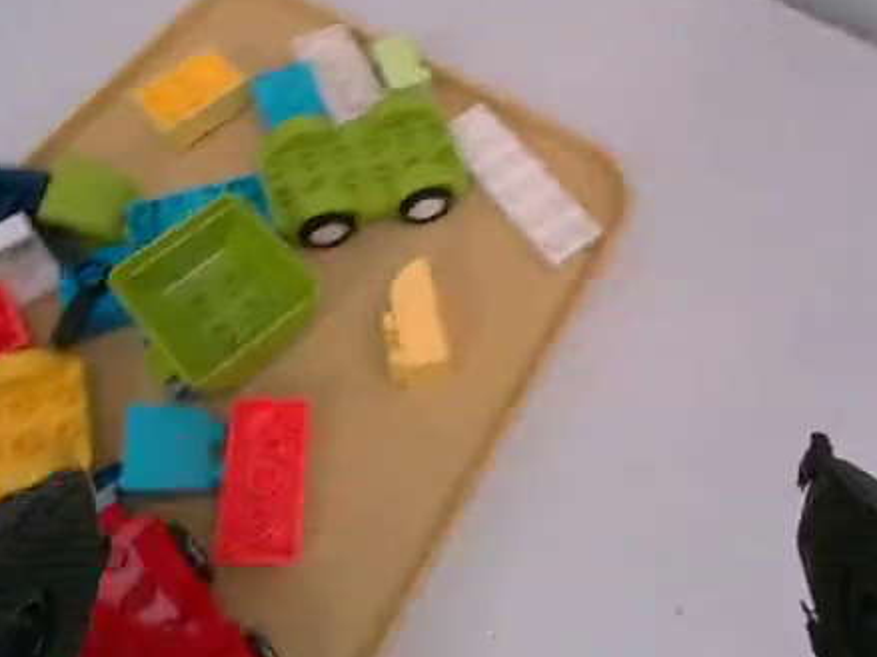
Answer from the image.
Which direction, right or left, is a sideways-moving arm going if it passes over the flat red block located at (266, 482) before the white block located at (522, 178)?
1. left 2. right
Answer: 2. right
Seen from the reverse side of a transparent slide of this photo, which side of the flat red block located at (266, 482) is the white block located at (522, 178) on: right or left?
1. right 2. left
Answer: 2. left
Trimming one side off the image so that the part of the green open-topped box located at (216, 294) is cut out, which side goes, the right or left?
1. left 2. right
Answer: 1. left
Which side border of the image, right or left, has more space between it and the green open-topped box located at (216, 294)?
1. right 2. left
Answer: 1. right
